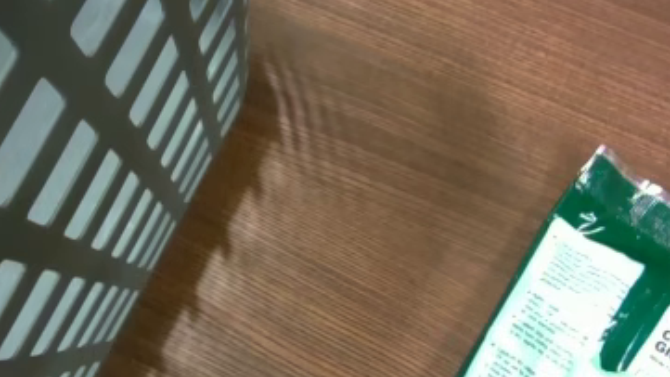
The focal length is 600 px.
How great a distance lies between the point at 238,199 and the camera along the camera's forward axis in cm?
33.7

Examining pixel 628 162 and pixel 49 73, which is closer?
pixel 49 73

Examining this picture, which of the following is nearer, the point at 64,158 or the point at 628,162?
the point at 64,158

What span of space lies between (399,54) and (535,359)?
0.187 metres

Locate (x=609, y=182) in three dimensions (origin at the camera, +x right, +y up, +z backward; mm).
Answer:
(152, 3, -340)

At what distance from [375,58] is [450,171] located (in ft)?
0.263

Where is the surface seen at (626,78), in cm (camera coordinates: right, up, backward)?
(16.9, 6.3, -36.3)

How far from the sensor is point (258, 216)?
0.335 m

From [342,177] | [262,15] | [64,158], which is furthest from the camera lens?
[262,15]

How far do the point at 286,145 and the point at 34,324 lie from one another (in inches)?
7.23

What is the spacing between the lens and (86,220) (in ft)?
0.652

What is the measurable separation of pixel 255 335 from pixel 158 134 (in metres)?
0.134

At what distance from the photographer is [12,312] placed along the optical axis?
17.2 cm

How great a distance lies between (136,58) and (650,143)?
293mm

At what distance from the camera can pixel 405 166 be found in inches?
13.57

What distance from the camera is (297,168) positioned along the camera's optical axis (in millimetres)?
343

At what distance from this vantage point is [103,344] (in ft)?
0.947

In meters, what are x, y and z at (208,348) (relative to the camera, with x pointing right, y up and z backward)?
(-0.068, -0.086, -0.315)

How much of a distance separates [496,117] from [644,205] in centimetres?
9.3

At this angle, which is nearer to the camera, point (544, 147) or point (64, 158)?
point (64, 158)

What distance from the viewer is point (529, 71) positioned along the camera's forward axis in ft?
1.189

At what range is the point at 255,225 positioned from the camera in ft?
1.095

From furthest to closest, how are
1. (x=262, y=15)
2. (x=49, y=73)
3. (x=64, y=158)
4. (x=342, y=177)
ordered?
1. (x=262, y=15)
2. (x=342, y=177)
3. (x=64, y=158)
4. (x=49, y=73)
